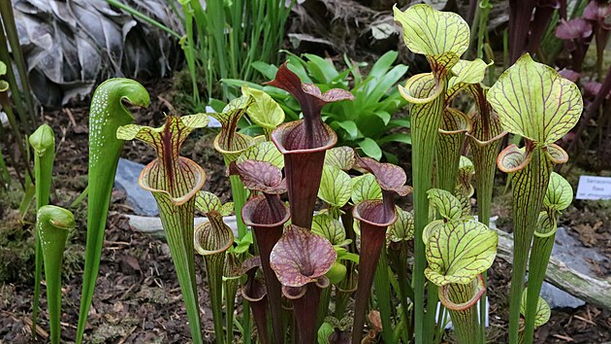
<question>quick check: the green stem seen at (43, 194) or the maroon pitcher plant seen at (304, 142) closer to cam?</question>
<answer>the maroon pitcher plant</answer>
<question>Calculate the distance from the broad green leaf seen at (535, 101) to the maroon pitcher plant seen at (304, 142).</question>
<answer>roughly 0.32 m</answer>
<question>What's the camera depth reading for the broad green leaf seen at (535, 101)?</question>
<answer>roughly 1.11 m</answer>
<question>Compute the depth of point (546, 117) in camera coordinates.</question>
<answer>roughly 1.10 m</answer>
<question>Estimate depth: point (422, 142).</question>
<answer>roughly 1.23 m</answer>
